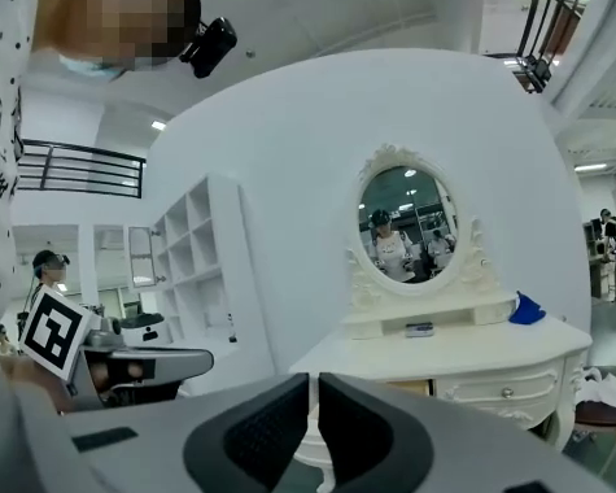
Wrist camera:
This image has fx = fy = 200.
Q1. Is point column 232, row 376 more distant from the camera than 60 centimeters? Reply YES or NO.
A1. YES

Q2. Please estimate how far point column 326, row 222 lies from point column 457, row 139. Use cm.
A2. 77.0 centimeters

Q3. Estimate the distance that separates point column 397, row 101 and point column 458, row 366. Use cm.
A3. 119.3 centimeters

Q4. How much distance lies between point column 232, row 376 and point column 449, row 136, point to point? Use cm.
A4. 168.7 centimeters

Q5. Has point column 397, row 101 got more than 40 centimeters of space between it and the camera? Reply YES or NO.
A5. YES

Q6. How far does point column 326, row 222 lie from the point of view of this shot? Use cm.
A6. 105.3 centimeters

